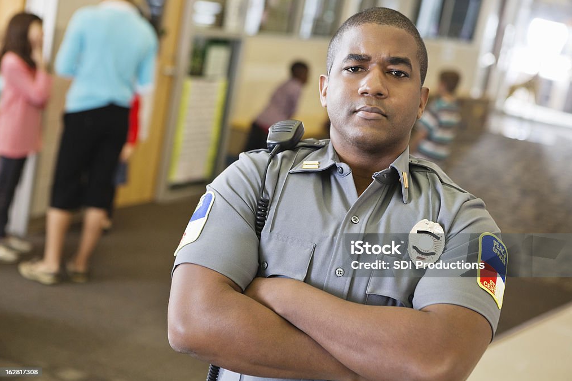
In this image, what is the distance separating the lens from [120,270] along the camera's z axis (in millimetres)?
3870

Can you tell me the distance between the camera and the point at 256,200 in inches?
53.4

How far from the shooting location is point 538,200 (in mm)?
8367

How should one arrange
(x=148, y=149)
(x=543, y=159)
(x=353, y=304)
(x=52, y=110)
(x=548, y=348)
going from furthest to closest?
(x=543, y=159), (x=148, y=149), (x=52, y=110), (x=548, y=348), (x=353, y=304)

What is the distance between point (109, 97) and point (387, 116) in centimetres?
249

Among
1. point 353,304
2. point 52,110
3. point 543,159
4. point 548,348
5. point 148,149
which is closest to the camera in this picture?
point 353,304

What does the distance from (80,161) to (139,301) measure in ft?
2.66

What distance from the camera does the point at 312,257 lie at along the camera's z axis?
131cm

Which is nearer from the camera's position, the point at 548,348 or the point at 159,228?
the point at 548,348

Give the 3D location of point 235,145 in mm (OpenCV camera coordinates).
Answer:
(-458, -407, 5977)

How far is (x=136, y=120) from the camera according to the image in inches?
166

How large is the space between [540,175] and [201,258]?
9.30 m

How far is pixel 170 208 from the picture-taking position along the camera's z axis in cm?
534

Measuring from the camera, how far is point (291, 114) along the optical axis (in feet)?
18.5

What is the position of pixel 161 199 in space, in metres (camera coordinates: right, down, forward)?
(-1.03, 0.07, 5.46)

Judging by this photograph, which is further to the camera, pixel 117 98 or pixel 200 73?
pixel 200 73

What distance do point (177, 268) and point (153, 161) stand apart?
4099 millimetres

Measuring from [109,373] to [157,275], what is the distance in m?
1.21

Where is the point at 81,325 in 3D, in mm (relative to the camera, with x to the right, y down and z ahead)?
(-958, 633, 3087)

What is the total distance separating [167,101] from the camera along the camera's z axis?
5.22m

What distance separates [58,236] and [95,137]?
1.85 ft

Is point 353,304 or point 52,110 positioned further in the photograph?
point 52,110

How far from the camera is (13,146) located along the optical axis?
363 centimetres
